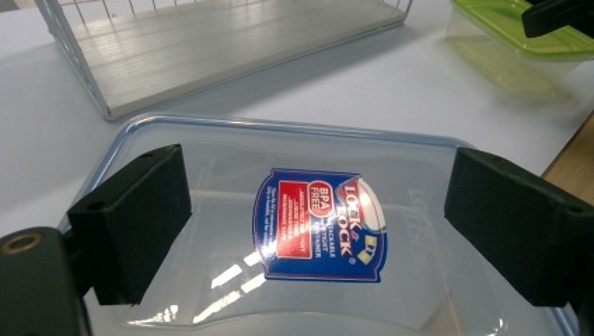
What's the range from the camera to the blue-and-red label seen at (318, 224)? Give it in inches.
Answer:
Roughly 4.8 inches.
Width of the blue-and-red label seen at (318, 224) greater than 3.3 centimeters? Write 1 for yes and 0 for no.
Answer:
1
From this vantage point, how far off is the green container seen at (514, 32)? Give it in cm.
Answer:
Looks like 31.2 centimeters.
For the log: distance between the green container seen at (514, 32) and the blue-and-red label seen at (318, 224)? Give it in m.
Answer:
Just about 0.332 meters.
